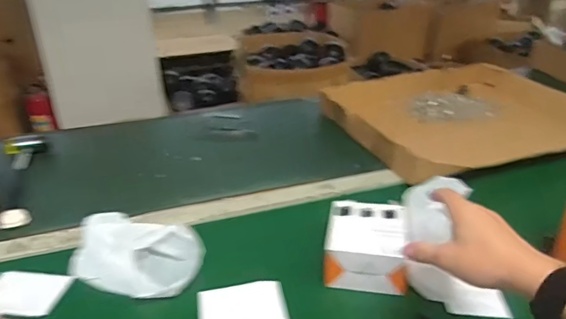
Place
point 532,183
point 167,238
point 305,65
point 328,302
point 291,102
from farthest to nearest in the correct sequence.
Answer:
point 305,65, point 291,102, point 328,302, point 167,238, point 532,183

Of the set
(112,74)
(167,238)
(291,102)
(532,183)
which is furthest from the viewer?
(112,74)

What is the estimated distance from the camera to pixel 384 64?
8.425 ft

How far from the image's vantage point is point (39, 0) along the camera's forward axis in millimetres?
2142

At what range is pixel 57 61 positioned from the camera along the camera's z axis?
225.5cm

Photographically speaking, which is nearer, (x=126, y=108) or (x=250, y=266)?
(x=250, y=266)

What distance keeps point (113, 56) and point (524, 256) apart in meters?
2.310

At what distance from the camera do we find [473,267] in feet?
1.298

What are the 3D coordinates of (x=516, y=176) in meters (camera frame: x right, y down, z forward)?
(0.307, 0.022, 0.594)

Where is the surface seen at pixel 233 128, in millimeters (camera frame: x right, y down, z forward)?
(-114, -72, 1039)

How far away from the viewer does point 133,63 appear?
2.370 m

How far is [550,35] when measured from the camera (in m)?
1.426

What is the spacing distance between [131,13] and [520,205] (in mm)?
2206

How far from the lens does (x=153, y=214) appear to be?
0.716 metres

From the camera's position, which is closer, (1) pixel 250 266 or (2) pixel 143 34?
(1) pixel 250 266

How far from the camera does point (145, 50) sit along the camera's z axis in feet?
7.843

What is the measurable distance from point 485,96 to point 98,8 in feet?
6.168

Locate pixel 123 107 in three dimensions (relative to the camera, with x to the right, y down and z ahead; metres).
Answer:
(-0.837, -0.273, 2.377)

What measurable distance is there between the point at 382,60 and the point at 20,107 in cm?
204.9

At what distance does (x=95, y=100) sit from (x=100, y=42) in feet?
0.960

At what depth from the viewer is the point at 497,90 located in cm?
121.4

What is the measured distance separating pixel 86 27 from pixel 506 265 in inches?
91.37

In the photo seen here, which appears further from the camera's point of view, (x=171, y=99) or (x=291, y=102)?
(x=171, y=99)
